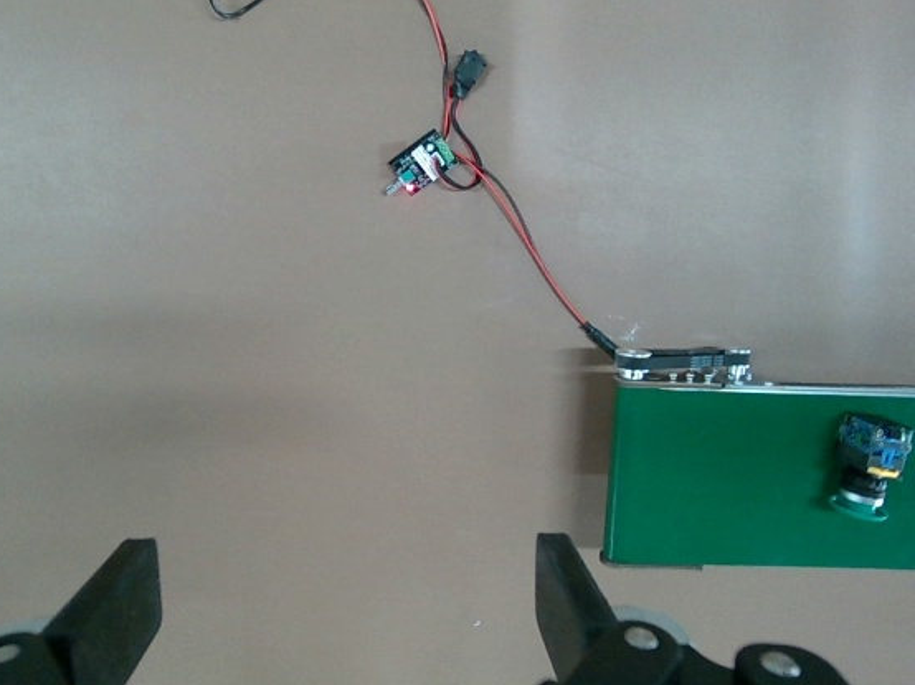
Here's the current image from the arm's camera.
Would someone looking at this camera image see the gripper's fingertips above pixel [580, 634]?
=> yes
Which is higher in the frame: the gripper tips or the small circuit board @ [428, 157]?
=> the small circuit board @ [428, 157]
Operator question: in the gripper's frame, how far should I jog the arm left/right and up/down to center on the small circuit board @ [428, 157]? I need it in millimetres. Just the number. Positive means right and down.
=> +41, -156
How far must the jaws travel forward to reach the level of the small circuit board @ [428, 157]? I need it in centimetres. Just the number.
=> 38.9
